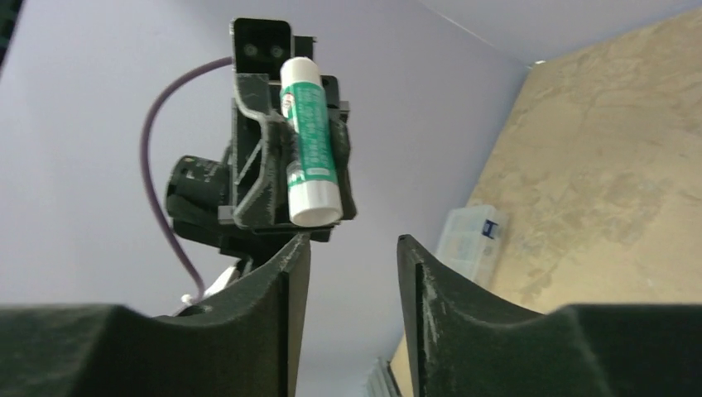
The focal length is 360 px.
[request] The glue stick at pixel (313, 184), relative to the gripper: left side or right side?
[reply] left
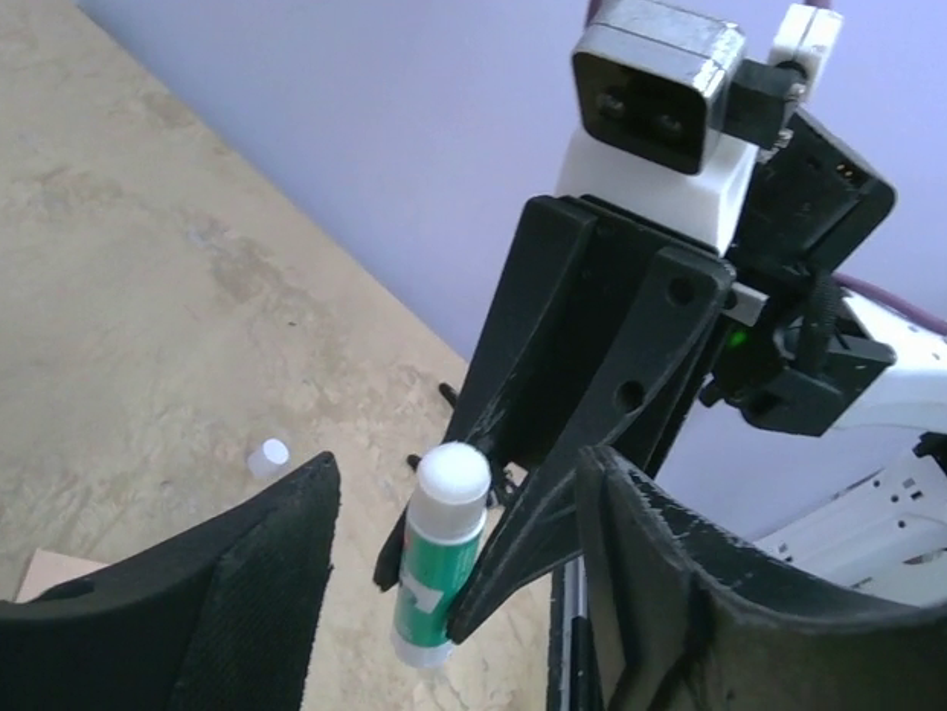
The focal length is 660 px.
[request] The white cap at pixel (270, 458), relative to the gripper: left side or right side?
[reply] left
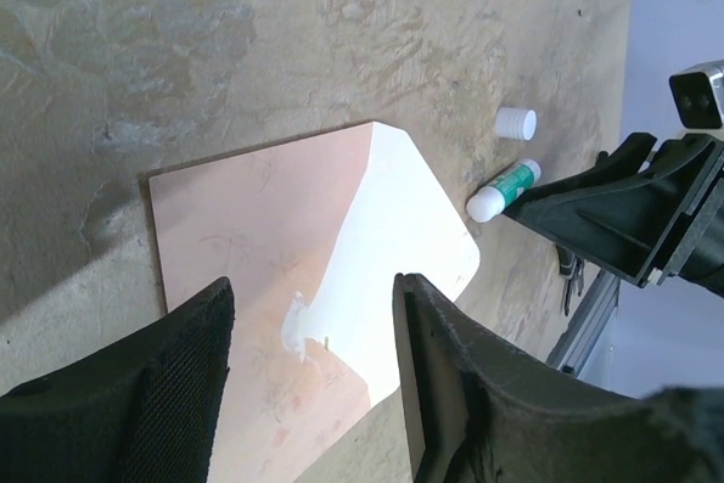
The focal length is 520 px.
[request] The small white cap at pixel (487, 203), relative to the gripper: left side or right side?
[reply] right
